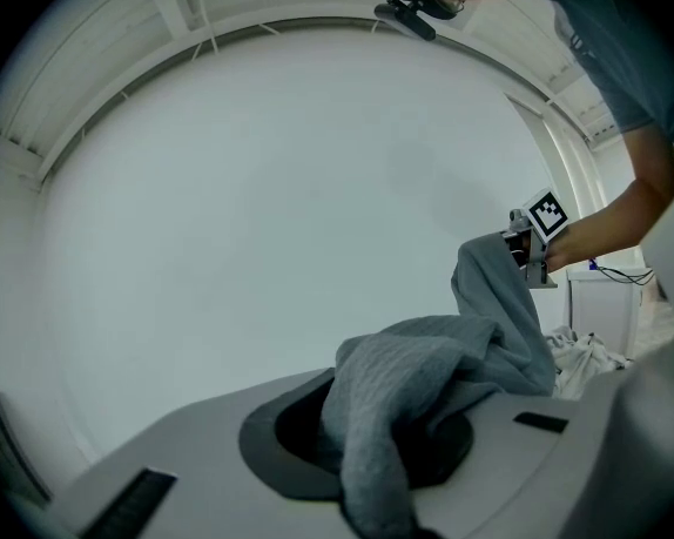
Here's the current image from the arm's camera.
Prompt: Determine the distance from the surface at (440, 173) to the surface at (285, 302).
(1) 28.3 inches
(2) 268.3 inches
(3) 59.9 inches
(4) 126.8 inches
Response: 1

Prompt: Camera distance of the surface at (422, 221)?
(1) 21.7 inches
(2) 6.8 inches
(3) 12.2 inches
(4) 3.8 inches
Response: 1

Prompt: Does the surface at (378, 193) fall at a range of less than 47 inches from the camera?
(1) No
(2) Yes
Response: 2

Prompt: Give me the range from the camera to the surface at (431, 159).
(1) 12.3 inches
(2) 22.4 inches
Response: 2

Prompt: Compute the depth of the surface at (285, 302) in camera coordinates.
(1) 10.6 inches
(2) 20.5 inches
Response: 2

Prompt: Give me the range from the camera to the surface at (392, 210).
(1) 47.3 inches
(2) 4.6 inches
(3) 21.7 inches
(4) 9.9 inches
Response: 3

